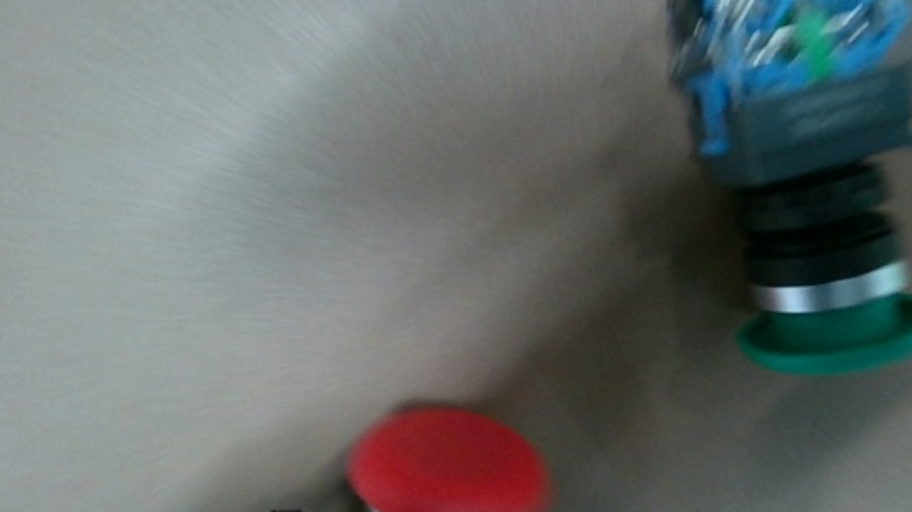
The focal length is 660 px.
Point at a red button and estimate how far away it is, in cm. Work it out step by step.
Position in the image: (443, 470)
Edge pixels: (347, 471), (547, 471)
Apparent size = 547 - 347 = 200 px
True size ~ 4.2 cm
Distance from the camera = focal length * true size / apparent size = 660 * 4.2 / 200 = 13.9 cm
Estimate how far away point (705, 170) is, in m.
0.144
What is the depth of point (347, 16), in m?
0.129
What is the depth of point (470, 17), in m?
0.132
